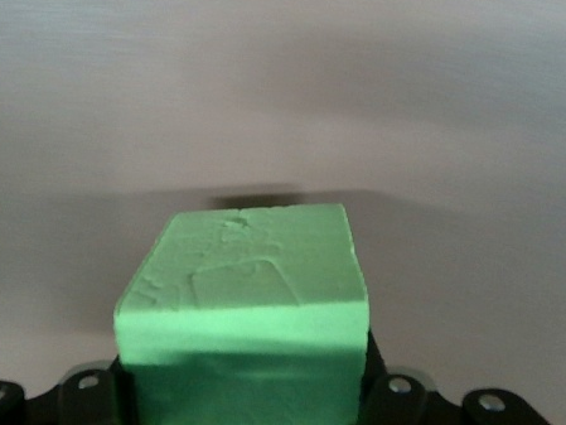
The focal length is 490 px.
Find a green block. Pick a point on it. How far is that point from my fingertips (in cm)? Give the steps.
Where the fingertips would meet: pixel (257, 352), depth ≈ 16.4 cm
Green block: pixel (242, 320), depth ≈ 11.3 cm
Forward = object depth - fingertip depth = 11.3 - 16.4 = -5.1 cm
Right of the fingertips ≈ 0.0 cm
Down from the fingertips ≈ -2.7 cm
Total distance = sqrt(forward^2 + right^2 + down^2) = sqrt((-5.1)^2 + 0.0^2 + (-2.7)^2) = 5.8 cm
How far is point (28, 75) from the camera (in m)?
0.179
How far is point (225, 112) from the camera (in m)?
0.185
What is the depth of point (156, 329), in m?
0.115
